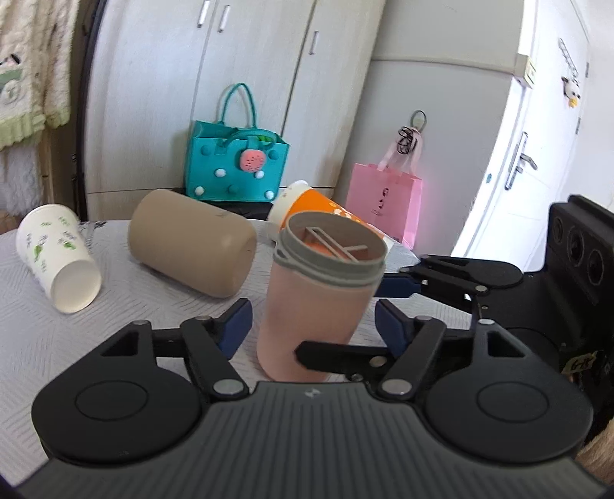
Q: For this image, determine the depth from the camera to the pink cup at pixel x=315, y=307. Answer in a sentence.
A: The estimated depth of the pink cup at pixel x=315, y=307 from the camera is 14.0 centimeters.
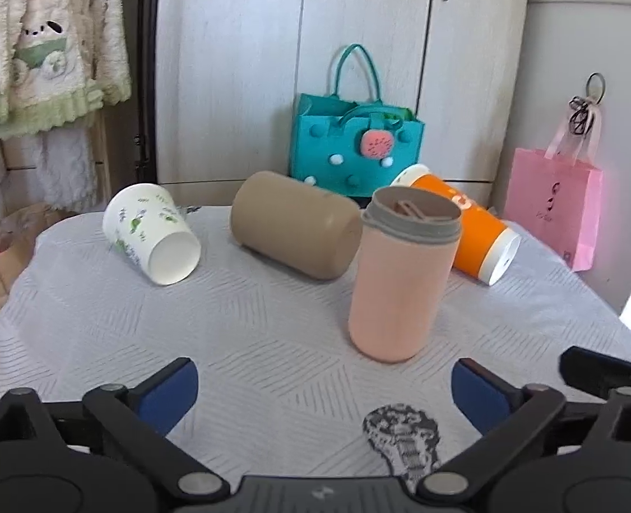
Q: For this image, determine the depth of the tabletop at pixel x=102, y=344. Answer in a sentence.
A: The estimated depth of the tabletop at pixel x=102, y=344 from the camera is 27.0 centimeters.
